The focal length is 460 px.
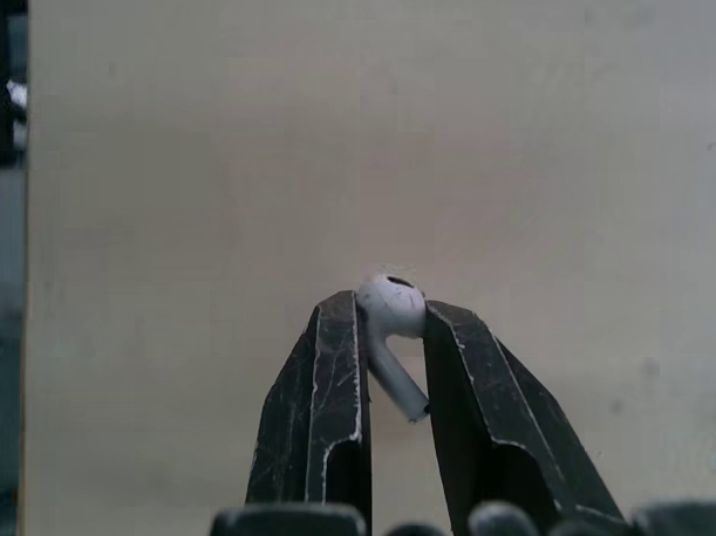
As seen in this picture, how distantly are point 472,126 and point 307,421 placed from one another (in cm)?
9.2

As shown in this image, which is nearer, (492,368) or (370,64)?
(492,368)

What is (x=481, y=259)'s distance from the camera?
11.4 centimetres

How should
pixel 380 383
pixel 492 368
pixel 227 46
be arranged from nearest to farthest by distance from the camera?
pixel 492 368, pixel 380 383, pixel 227 46

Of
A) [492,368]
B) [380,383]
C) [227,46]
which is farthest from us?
[227,46]

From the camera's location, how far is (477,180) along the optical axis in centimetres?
11.9

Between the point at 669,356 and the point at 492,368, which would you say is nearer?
the point at 492,368

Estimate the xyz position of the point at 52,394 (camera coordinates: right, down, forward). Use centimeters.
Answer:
(-6.9, 2.9, 10.3)

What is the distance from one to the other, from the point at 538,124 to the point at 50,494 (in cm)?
14.7

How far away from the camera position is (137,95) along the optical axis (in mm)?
117

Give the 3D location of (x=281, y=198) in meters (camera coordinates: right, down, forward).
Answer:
(-0.019, -0.017, 0.114)

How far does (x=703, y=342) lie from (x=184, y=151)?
14.0 cm

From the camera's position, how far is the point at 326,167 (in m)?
0.117

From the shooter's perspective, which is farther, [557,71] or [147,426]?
[557,71]

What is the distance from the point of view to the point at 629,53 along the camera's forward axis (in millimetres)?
130

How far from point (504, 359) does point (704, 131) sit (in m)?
0.107

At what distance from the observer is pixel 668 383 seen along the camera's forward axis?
0.111m

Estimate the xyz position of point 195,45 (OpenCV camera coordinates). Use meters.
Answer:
(-0.044, -0.060, 0.121)

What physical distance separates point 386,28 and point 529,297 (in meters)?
0.083

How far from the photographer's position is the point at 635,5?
5.25 inches

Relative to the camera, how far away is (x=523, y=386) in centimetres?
6.7

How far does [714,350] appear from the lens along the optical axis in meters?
0.114

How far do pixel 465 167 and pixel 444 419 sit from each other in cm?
6.9
